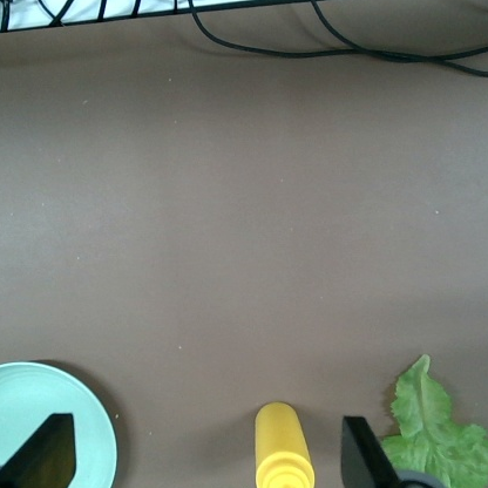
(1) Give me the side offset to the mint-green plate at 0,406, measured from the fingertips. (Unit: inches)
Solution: Maybe 10.1 in to the left.
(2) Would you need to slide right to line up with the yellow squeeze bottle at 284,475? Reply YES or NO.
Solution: YES
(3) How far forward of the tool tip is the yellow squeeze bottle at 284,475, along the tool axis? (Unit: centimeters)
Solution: It's 17.5 cm.
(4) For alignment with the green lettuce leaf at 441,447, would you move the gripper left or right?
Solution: Should be right.
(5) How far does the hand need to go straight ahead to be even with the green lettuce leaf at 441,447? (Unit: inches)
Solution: About 11.8 in along the axis.
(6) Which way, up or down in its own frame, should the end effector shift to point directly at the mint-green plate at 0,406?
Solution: For pointing at the mint-green plate at 0,406, the required vertical shift in the end effector's frame is down.
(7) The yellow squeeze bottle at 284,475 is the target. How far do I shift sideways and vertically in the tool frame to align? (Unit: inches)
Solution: Move the gripper 1.8 in to the right and 5.1 in down.
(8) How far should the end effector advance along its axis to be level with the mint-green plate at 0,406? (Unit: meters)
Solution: 0.329 m forward.
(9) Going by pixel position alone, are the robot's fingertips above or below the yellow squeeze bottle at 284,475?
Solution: The robot's fingertips appear above the yellow squeeze bottle at 284,475 in the picture.
